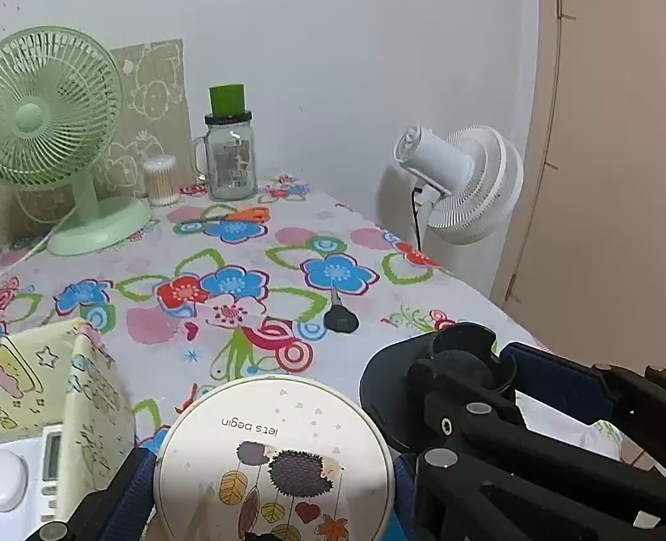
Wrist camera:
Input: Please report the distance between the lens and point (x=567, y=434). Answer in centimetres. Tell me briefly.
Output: The z-distance from the camera to point (x=567, y=434) is 25 centimetres.
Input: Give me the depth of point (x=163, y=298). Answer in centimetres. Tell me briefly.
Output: The distance between the lens and point (x=163, y=298) is 37 centimetres.
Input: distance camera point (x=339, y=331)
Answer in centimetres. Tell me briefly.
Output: Point (x=339, y=331) lies at roughly 34 centimetres from the camera.
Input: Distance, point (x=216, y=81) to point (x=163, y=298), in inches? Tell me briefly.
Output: In the real scene, point (x=216, y=81) and point (x=163, y=298) are separated by 18 inches, point to point.
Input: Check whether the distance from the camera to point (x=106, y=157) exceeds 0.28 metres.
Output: yes
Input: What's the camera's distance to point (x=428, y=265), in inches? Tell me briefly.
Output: In camera coordinates, point (x=428, y=265) has a depth of 18 inches.
